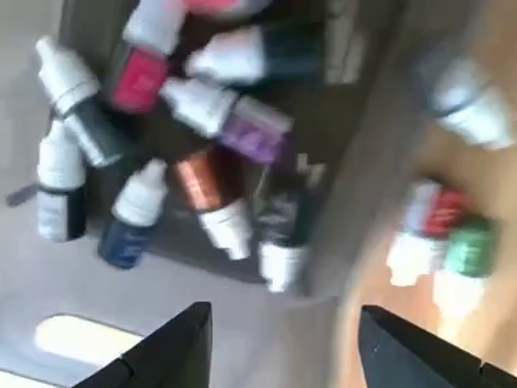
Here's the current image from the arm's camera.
**Side of the pale sticker at (80,336) with respect to the end effector: left or right?**
Left.

**What's the approach distance from the fingertips to the pale sticker at (80,336)?**
About 0.102 m.

**How far above or below the gripper's pointing line does the pale sticker at (80,336) sit in the in-hand camera?**
Down 0.064 m.

